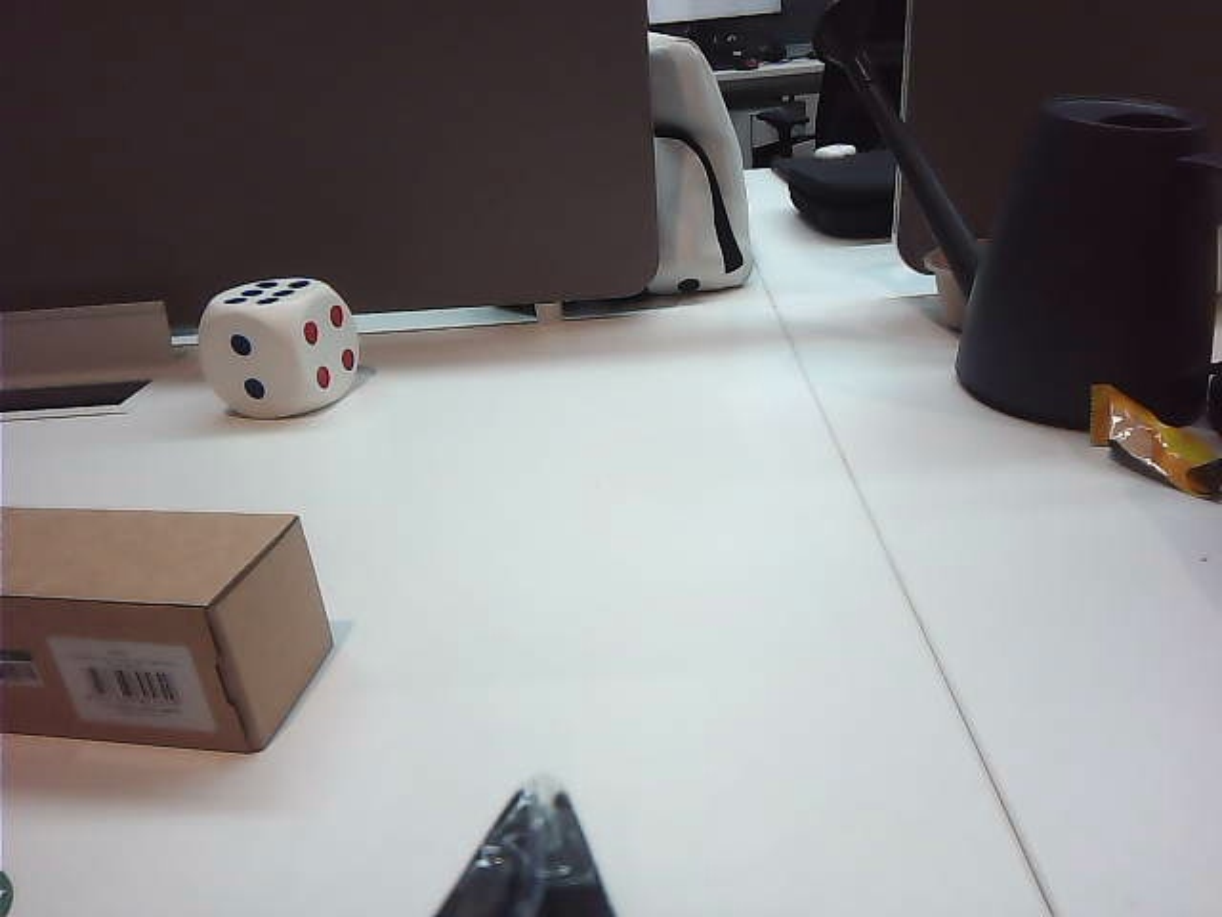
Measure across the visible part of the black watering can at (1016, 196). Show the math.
Physical size ≈ 16.9 cm
Edge pixels: (956, 369), (1050, 100)
Apparent size = √((1050 - 956)² + (369 - 100)²) = 285 px
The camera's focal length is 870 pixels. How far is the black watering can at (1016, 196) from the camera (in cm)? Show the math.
Depth = focal length × physical size / apparent size = 870 × 16.9 / 285 = 51.6 cm
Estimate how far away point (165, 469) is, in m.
0.562
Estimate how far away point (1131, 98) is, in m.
0.645
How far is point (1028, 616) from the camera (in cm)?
36.7
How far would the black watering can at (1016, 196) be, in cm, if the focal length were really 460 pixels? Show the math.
Depth = focal length × physical size / apparent size = 460 × 16.9 / 285 = 27.3 cm
